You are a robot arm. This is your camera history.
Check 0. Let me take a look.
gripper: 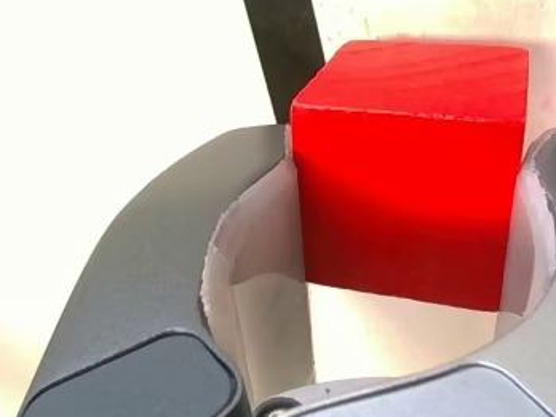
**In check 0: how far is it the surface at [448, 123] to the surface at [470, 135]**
It's about 0.4 cm.

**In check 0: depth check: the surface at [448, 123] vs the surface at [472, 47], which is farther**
The surface at [472, 47] is the more distant one.

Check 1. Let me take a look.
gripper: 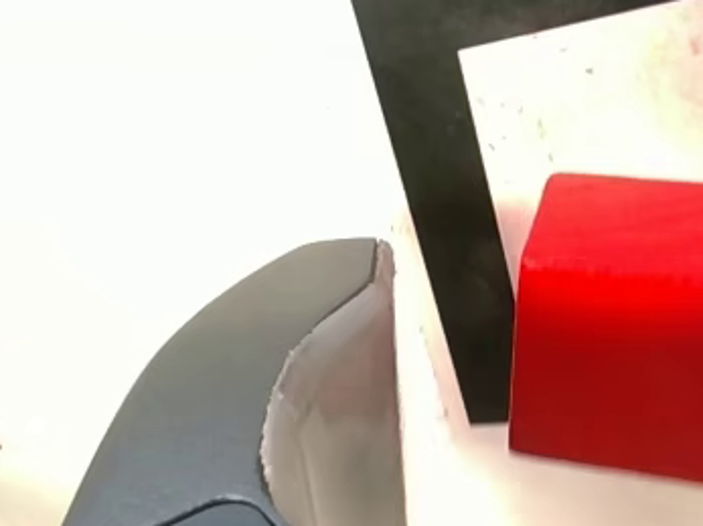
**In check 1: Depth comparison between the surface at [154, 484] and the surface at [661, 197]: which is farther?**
The surface at [661, 197] is more distant.

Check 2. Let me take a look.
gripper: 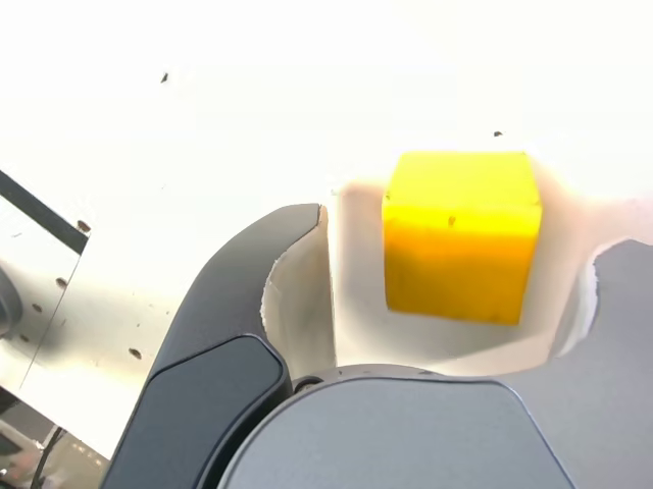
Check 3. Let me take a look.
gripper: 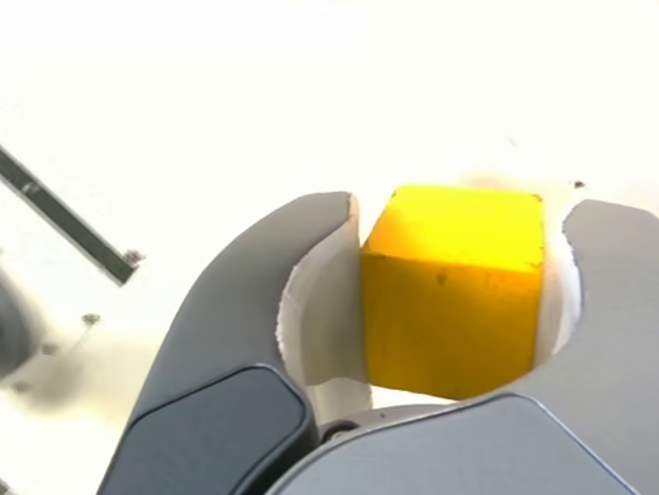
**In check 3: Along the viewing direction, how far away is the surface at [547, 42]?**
Around 16.5 cm.

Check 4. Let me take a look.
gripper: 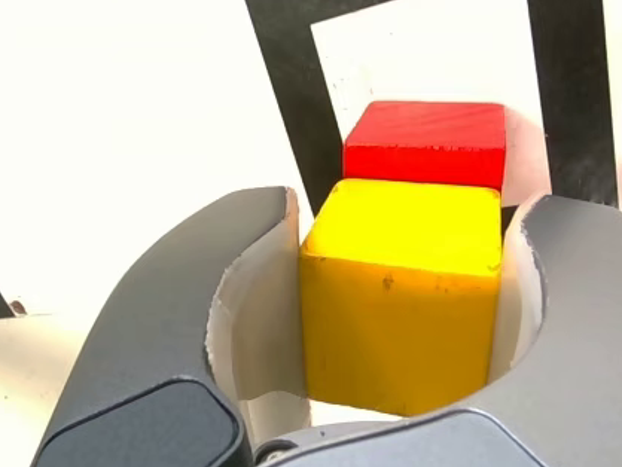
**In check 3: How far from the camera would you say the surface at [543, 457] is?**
5.4 cm from the camera.

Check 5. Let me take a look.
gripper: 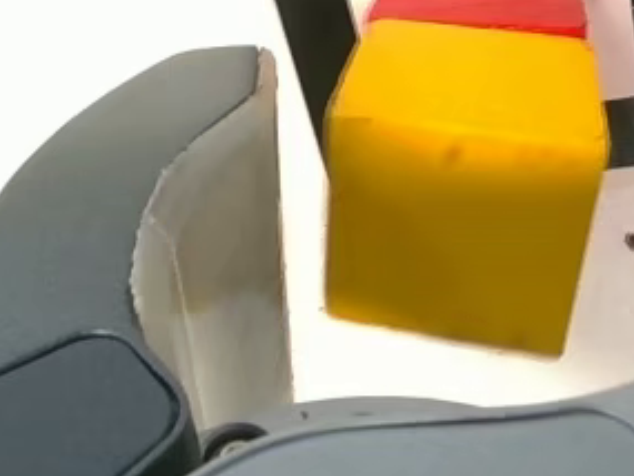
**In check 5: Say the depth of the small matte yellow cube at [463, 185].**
13.2 cm from the camera.

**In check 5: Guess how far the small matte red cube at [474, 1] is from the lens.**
Roughly 16.9 cm.

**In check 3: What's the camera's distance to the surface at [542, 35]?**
I'd say 16.5 cm.

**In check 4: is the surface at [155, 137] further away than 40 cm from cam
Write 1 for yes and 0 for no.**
0

